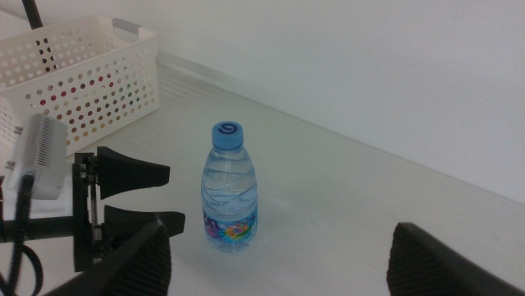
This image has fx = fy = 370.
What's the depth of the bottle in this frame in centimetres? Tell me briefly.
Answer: It's about 38.5 centimeters away.
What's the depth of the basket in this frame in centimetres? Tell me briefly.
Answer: It's about 53.7 centimeters away.
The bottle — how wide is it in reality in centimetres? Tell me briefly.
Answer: I'd put it at 5.9 centimeters.
